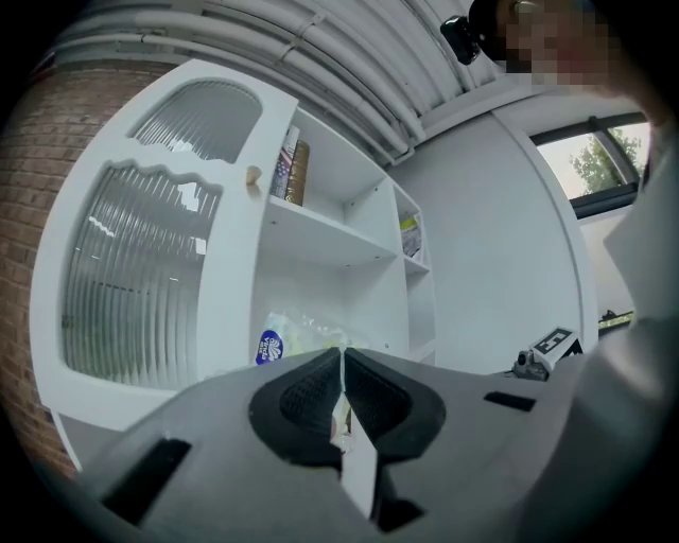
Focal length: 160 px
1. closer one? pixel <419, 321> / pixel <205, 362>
Pixel <205, 362>
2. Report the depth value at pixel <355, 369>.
9.3 cm
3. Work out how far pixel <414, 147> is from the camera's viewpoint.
116.0 cm
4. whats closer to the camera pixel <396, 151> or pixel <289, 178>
Pixel <289, 178>
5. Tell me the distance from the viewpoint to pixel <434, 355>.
56.7 cm
